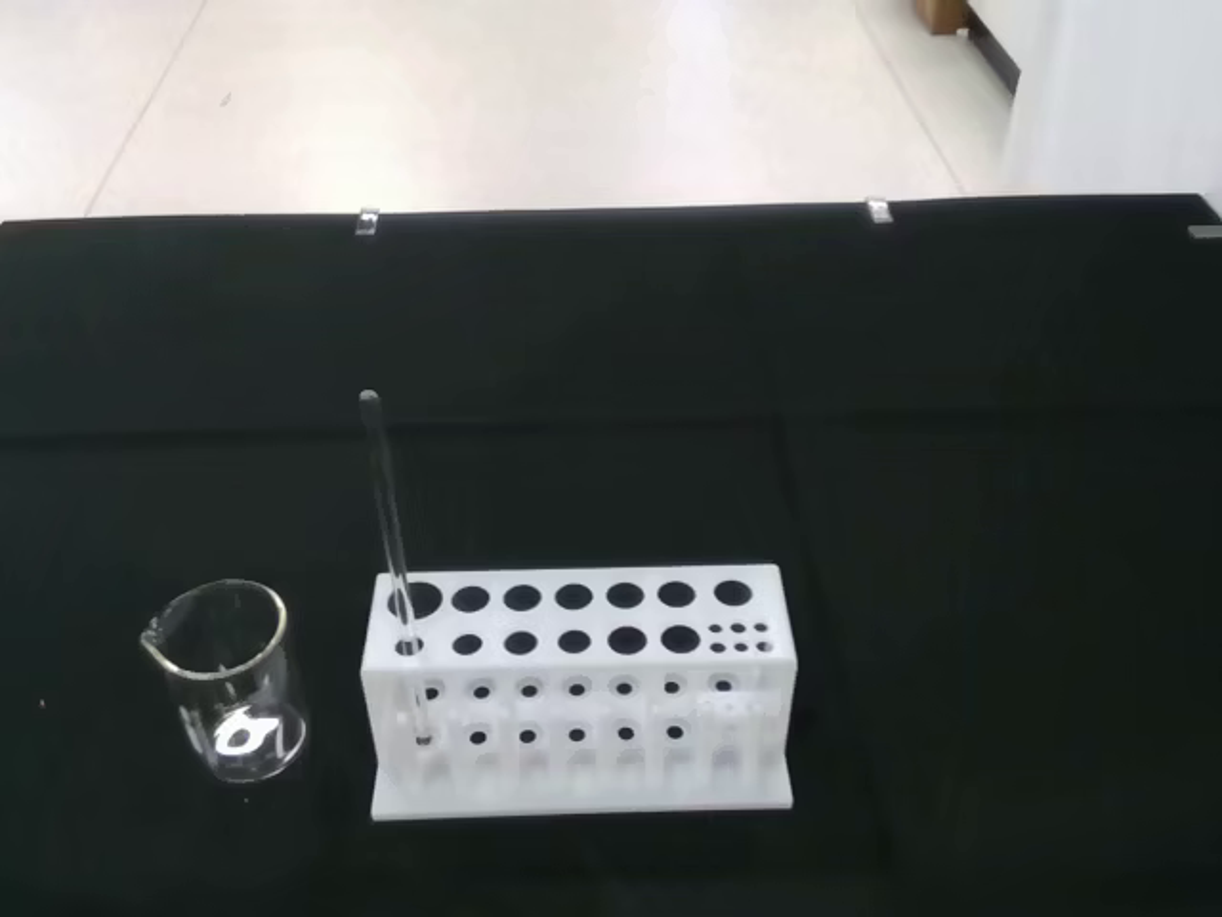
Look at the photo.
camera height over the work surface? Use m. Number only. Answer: 0.566
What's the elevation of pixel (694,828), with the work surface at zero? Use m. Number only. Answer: 0.000
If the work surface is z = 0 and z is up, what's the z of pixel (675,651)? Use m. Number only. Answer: 0.087
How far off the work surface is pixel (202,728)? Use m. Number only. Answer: 0.049
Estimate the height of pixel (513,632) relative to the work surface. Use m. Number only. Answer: 0.087
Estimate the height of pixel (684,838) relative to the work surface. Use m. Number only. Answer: 0.000
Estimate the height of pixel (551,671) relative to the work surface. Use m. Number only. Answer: 0.084
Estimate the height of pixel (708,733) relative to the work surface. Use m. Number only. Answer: 0.037
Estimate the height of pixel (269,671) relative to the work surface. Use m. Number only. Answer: 0.082
